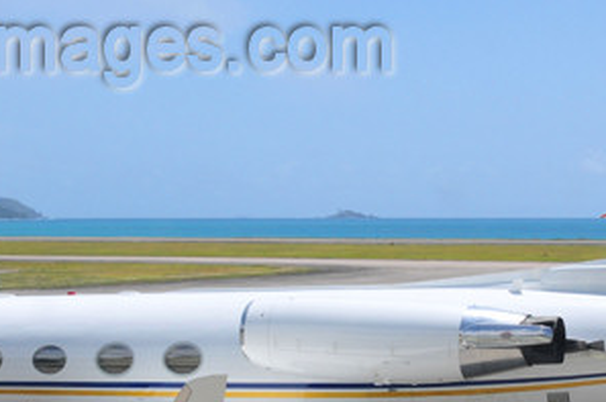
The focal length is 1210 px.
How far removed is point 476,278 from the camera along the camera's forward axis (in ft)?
56.2

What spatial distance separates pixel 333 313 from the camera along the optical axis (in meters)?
15.0

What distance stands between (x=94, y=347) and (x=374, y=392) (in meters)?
3.97

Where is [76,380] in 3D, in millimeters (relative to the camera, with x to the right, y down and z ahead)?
(-3067, 2434, 16280)

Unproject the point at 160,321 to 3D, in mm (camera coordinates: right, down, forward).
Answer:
(-1922, 1625, 16238)

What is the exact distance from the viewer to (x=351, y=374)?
48.7ft

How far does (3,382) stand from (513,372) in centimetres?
706

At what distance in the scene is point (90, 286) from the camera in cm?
5687

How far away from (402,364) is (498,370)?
1.16 meters

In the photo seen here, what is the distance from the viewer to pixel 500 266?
79.3 metres

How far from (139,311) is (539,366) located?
557 centimetres

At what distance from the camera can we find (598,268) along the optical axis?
50.9 ft

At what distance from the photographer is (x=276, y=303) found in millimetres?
15570

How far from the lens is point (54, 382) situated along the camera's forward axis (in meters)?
16.4

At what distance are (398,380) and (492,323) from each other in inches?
56.1

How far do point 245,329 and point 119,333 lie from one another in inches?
75.2

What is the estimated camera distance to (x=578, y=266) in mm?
16219

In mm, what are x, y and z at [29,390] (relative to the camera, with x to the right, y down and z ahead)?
(-3756, 2609, 16512)
